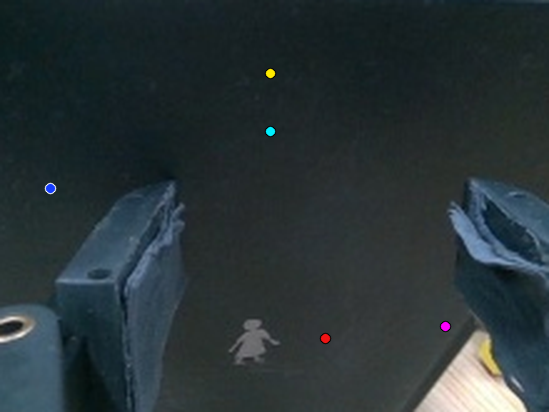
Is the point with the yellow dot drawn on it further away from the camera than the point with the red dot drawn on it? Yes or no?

No

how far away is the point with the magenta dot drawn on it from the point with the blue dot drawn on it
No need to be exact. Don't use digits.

Fourteen centimetres

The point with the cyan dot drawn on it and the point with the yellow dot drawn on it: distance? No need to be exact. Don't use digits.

One centimetre

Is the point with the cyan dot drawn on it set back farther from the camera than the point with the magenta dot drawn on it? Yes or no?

No

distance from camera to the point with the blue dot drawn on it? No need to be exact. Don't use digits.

Nine centimetres

